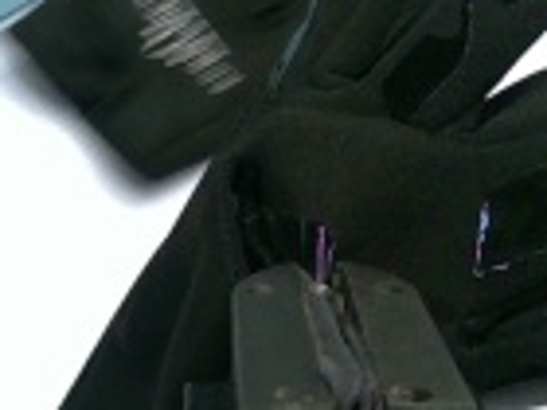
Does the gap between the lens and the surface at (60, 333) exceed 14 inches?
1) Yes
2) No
2
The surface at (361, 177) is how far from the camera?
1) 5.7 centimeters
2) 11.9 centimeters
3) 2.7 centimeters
2
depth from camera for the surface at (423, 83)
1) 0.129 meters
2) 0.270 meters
1
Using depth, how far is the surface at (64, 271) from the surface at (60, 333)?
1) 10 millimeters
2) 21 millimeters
2
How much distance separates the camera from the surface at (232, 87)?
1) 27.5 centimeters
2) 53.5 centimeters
1
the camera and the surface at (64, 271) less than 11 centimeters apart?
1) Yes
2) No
2
